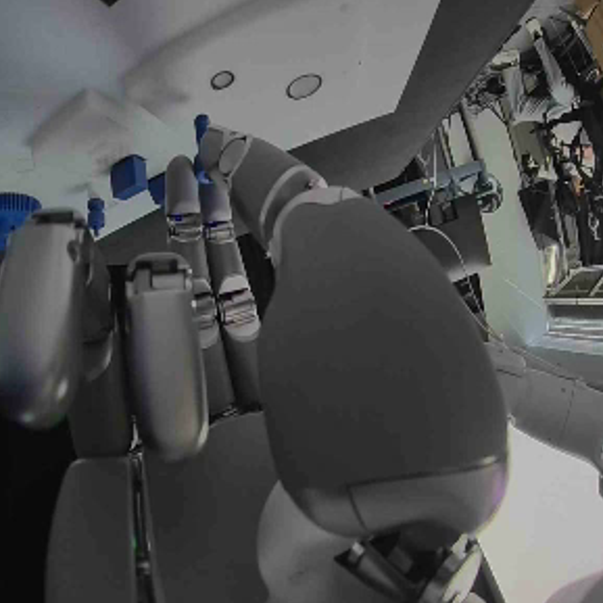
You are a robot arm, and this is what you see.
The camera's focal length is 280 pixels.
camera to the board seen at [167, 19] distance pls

It's 7.4 cm away.

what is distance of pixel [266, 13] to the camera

Approximately 8.3 cm.

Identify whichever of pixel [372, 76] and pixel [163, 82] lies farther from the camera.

Pixel [372, 76] is further.

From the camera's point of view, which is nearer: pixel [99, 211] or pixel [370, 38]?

Pixel [370, 38] is closer to the camera.

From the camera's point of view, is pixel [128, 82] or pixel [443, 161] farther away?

Pixel [443, 161] is further away.

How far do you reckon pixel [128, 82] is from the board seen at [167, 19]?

Somewhere around 3.2 cm.

